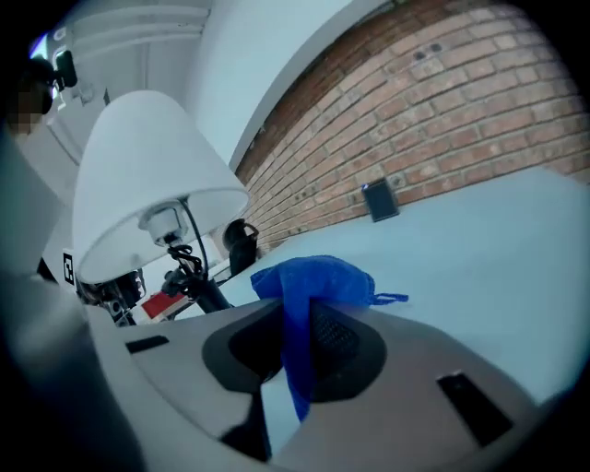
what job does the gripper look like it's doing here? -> picking up or moving a cloth
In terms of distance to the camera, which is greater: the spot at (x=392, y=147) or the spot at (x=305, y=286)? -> the spot at (x=392, y=147)
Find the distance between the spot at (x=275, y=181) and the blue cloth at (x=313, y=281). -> roughly 87.4 cm
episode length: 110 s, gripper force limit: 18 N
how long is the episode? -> 110 s
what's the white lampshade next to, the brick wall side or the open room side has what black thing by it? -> a black object just right of the shade
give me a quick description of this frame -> A wrist-cam view of a gripper with a blue cloth at its fingers over a pale surface, with a white lampshade on the left and a brick wall behind.
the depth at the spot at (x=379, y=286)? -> roughly 19.6 cm
